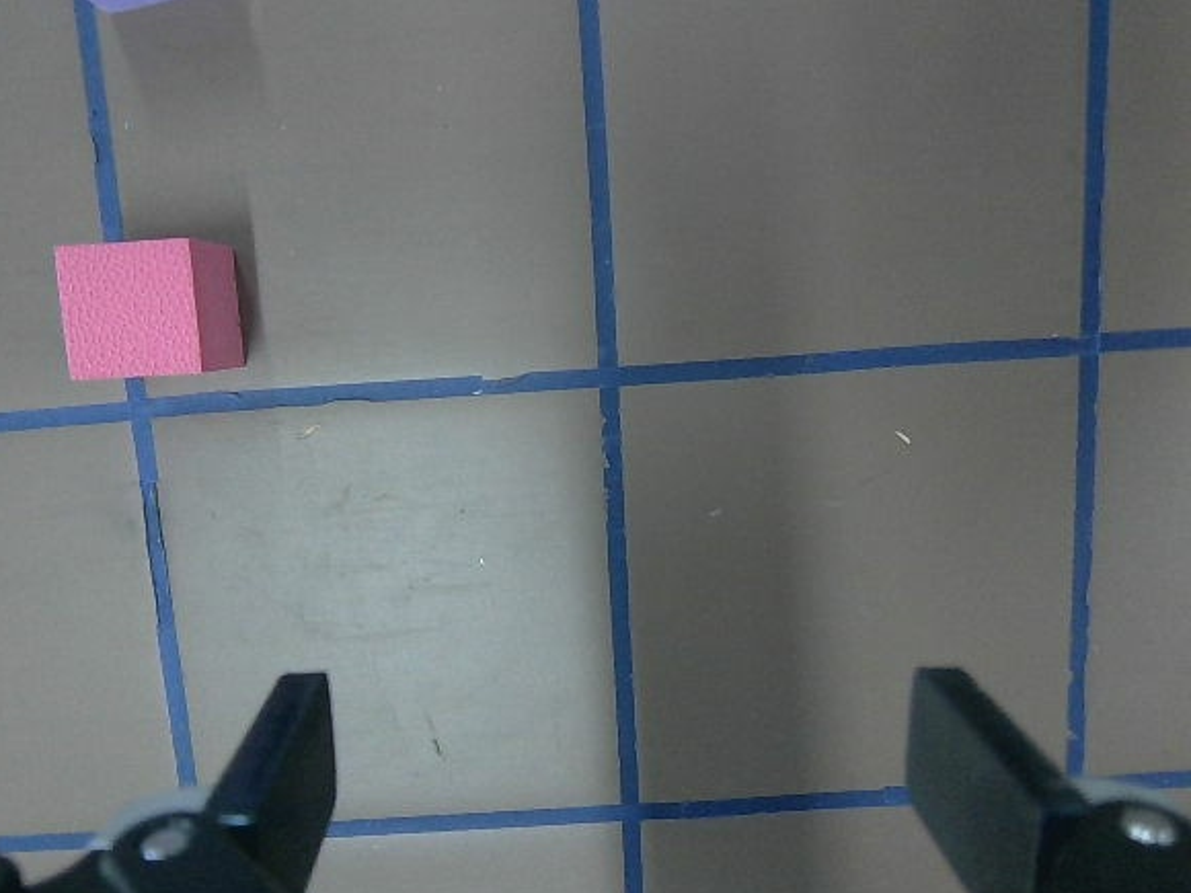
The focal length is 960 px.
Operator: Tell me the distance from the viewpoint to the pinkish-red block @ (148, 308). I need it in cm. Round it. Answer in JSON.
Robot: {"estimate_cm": 42}
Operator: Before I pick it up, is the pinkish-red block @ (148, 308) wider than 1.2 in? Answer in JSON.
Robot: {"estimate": true}
